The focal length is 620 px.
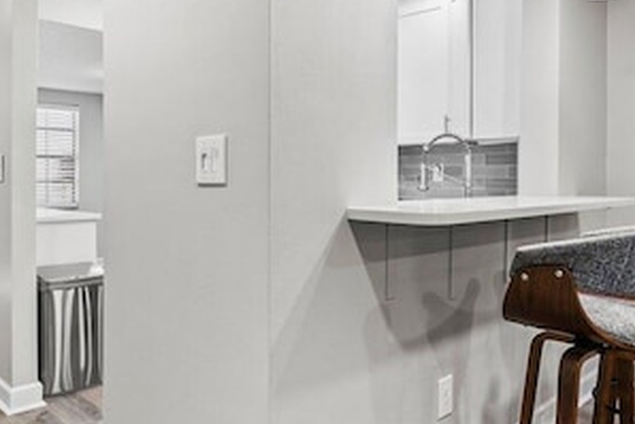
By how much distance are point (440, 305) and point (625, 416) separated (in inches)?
24.3

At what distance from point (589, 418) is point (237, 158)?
2244mm

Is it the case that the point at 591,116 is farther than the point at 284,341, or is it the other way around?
the point at 591,116

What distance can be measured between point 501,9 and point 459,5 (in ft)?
0.91

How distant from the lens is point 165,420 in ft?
6.14

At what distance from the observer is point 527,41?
115 inches

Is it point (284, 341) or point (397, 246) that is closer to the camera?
point (284, 341)

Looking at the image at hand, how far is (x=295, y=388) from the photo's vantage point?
1.57 metres

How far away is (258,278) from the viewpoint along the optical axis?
1533 mm

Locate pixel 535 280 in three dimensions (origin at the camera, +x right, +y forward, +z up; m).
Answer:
(0.55, 1.63, -0.17)

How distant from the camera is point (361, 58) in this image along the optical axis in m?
1.71

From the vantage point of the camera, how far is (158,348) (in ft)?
6.20

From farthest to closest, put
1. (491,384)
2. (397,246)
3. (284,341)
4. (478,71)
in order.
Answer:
(478,71), (491,384), (397,246), (284,341)

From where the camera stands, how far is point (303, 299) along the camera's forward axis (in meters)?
1.57

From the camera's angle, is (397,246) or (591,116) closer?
(397,246)

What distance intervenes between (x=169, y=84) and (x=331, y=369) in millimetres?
940

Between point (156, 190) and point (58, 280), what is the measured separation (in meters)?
1.54

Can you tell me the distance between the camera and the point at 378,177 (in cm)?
178

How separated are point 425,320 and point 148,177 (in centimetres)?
97

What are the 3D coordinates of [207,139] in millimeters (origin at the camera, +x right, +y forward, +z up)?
(-303, 1653, 199)

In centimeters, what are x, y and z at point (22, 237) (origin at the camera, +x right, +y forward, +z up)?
(-142, 286, -12)

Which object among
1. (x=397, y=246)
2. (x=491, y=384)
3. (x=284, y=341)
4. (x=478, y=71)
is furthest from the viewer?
(x=478, y=71)

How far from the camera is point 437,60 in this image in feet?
10.7
